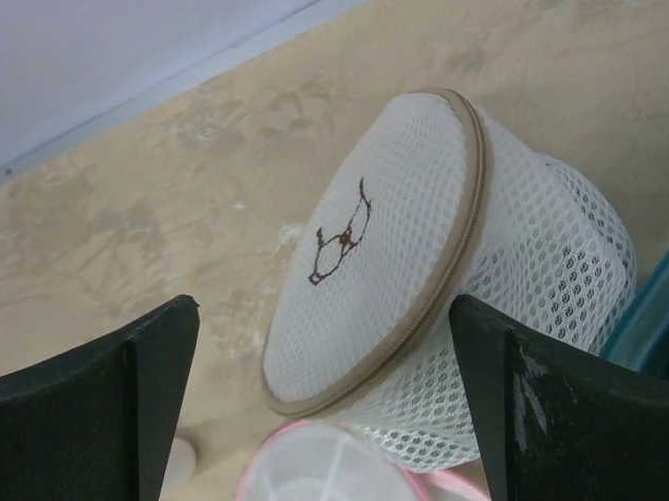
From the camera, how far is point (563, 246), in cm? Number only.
16.7
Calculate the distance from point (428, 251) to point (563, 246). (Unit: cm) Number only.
5.4
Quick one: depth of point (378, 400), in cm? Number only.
15.9
